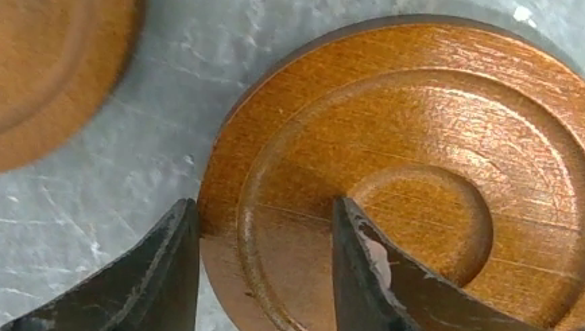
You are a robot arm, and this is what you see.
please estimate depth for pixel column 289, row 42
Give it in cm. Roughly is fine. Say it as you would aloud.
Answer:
fourteen centimetres
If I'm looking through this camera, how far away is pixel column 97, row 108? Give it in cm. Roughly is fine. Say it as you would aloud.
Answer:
fourteen centimetres
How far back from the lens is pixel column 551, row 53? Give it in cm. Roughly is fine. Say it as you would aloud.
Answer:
fourteen centimetres
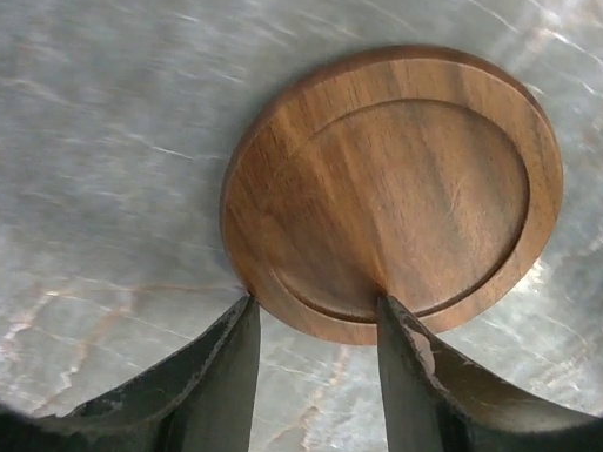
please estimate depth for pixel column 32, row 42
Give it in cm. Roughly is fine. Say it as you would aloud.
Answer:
eleven centimetres
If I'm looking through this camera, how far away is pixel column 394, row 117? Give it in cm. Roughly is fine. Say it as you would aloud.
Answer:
twelve centimetres
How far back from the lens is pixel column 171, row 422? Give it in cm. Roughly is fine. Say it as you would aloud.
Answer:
six centimetres
